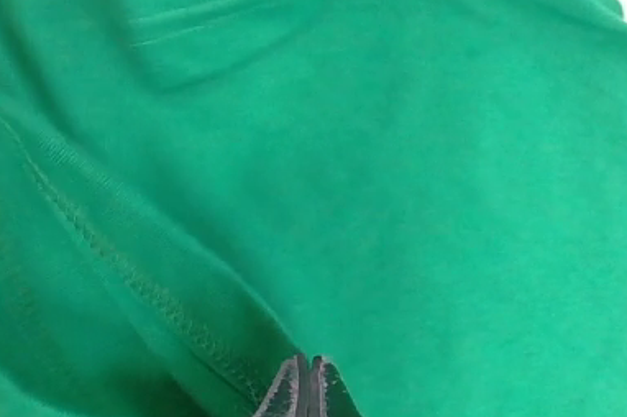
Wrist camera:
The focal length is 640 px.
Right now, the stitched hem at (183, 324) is 0.037 meters from the gripper tips.
